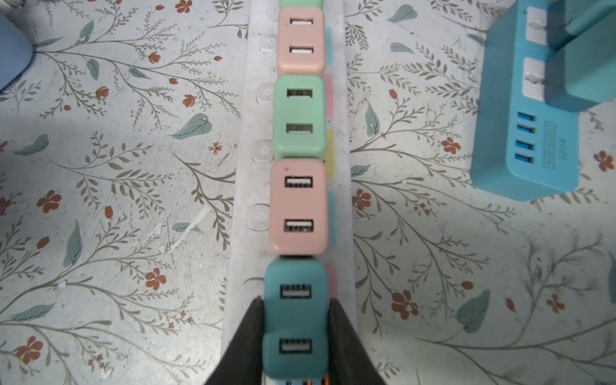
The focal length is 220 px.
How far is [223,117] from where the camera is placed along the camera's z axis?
18.7 centimetres

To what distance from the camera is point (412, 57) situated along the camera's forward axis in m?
0.202

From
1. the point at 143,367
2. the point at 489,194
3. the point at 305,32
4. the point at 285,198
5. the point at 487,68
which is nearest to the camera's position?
the point at 285,198

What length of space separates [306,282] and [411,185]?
130 millimetres

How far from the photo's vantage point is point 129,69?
0.196 metres

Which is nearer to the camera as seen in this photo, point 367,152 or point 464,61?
point 367,152

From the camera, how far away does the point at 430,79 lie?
197 mm

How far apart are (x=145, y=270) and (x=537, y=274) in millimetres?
289

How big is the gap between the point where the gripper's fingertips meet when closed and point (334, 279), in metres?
0.043

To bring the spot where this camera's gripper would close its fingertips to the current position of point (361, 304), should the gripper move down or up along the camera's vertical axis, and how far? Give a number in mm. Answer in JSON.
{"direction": "down", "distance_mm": 28}

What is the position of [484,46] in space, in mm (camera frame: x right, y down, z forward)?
(180, -127, 206)

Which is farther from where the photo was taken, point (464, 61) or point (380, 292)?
point (464, 61)

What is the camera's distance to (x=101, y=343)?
0.147 m

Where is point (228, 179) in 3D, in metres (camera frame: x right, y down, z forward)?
(-0.055, -0.006, 0.174)

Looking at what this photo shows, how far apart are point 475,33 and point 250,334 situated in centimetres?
29.9

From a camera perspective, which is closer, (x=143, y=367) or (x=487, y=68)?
(x=143, y=367)

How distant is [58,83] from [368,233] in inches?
11.58

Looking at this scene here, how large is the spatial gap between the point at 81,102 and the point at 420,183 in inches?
11.64

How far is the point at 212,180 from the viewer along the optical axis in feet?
0.570

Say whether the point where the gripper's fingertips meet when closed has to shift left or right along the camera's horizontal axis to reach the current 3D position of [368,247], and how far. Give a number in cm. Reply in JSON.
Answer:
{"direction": "right", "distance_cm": 5.5}

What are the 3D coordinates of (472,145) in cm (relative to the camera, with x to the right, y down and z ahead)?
(14.9, -3.3, 18.3)

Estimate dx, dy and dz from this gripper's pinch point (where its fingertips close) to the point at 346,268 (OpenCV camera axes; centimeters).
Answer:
(3.2, -0.5, 3.7)

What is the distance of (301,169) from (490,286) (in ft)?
0.558

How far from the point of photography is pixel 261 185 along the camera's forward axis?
0.469 feet

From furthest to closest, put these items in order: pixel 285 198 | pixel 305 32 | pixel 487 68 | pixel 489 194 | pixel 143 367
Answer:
1. pixel 487 68
2. pixel 489 194
3. pixel 143 367
4. pixel 305 32
5. pixel 285 198

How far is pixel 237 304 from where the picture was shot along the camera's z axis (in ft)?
0.415

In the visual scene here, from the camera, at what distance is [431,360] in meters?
0.147
